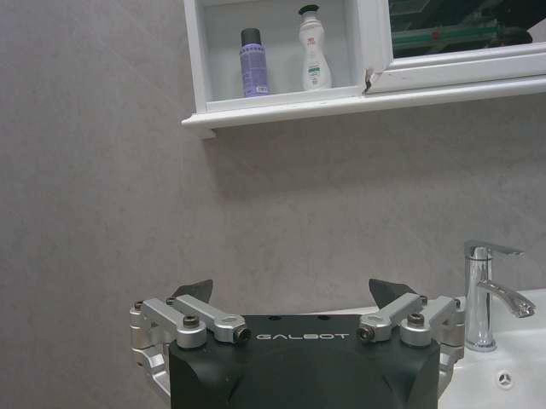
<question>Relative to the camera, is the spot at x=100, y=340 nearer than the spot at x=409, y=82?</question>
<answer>Nope.</answer>
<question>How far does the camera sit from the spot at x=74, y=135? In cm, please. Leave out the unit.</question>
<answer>66</answer>
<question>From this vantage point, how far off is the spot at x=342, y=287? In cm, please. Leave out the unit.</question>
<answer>67</answer>
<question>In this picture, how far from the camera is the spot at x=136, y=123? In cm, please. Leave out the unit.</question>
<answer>66</answer>
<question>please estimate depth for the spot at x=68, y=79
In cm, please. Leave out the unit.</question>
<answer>65</answer>
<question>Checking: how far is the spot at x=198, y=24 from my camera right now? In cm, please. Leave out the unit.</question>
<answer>56</answer>
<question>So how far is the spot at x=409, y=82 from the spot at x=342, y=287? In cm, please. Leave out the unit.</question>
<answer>39</answer>
